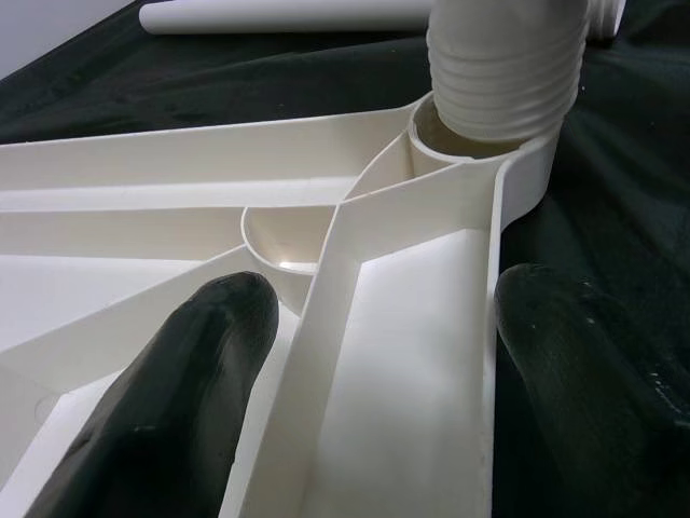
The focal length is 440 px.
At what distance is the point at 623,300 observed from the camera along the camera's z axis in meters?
0.15

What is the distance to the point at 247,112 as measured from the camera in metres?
0.32

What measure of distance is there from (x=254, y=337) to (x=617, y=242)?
0.15 meters

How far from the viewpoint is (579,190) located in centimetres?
18.9

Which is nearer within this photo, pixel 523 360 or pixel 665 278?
pixel 523 360

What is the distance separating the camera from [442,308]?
0.521ft

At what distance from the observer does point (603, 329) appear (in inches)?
2.63

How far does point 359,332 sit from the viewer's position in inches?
6.42

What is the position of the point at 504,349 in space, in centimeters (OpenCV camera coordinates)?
(5.2, 3.0, 14.7)

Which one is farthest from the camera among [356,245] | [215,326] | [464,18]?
[356,245]

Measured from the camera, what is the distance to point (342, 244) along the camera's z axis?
17.1 centimetres

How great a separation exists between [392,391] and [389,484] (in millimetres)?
28

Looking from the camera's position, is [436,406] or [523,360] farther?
[436,406]

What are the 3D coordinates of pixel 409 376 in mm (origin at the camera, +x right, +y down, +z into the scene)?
(20, 39, 147)

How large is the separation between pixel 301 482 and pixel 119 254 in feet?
0.58

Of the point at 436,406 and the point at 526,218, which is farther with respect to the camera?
the point at 526,218

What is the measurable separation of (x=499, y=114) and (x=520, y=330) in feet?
0.27

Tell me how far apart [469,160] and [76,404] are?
0.630 feet

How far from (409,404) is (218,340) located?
8.8cm

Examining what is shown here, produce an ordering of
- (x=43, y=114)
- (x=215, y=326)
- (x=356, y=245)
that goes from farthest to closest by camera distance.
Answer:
(x=43, y=114) > (x=356, y=245) > (x=215, y=326)

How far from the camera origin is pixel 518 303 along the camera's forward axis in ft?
0.29

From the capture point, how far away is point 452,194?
0.16 metres

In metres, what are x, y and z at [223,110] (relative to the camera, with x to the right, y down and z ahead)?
(-0.095, -0.112, 0.333)
